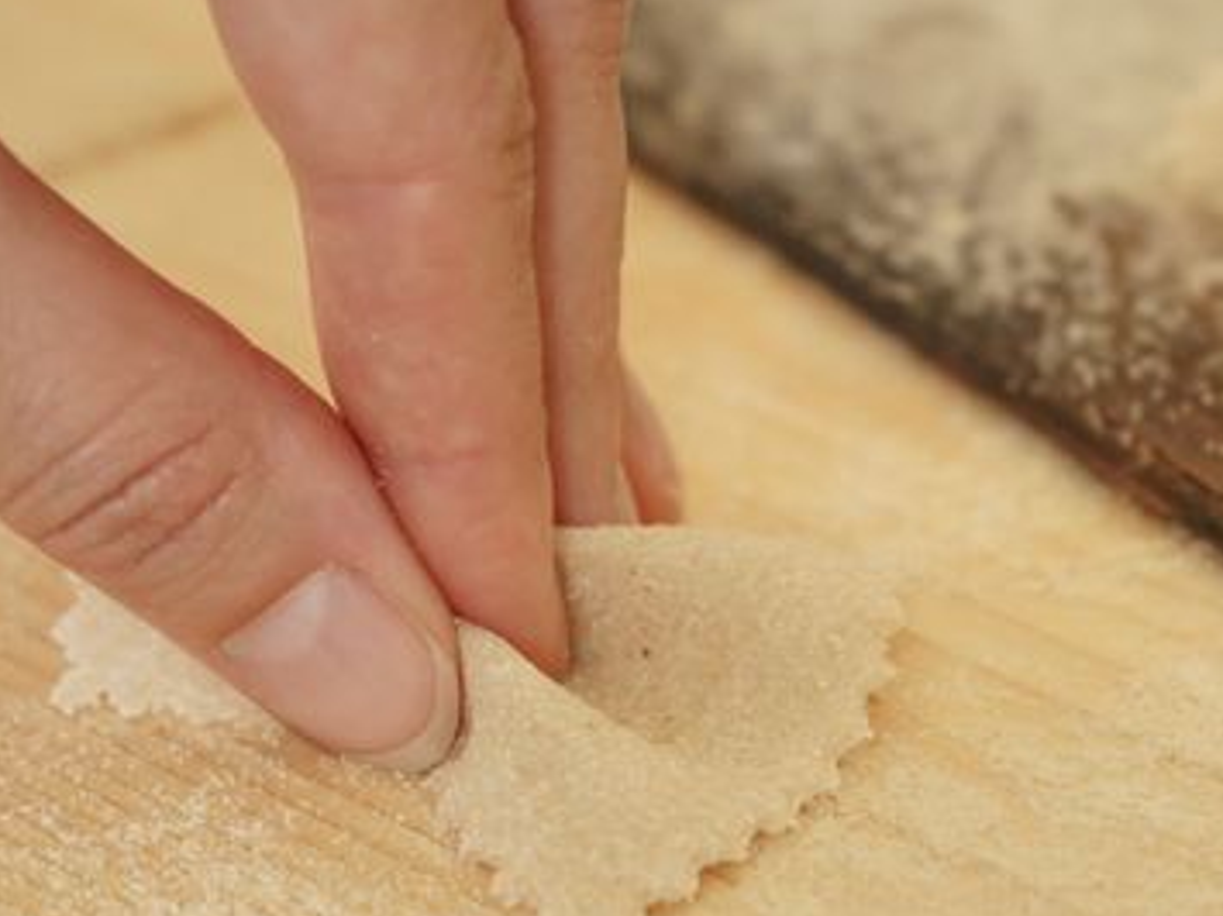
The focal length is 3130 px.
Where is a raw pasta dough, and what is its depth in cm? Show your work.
Position in the image: (628, 717)
Edges: (63, 704), (862, 704)
Span in the image = 862 − 63 = 799 px
Physical span ≈ 5.4 cm
Distance from the camera = focal length × physical span / span in the image = 3130 × 5.4 / 799 = 21.2 cm
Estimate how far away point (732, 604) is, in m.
0.22
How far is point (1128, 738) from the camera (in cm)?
21.4
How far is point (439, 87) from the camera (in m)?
0.19
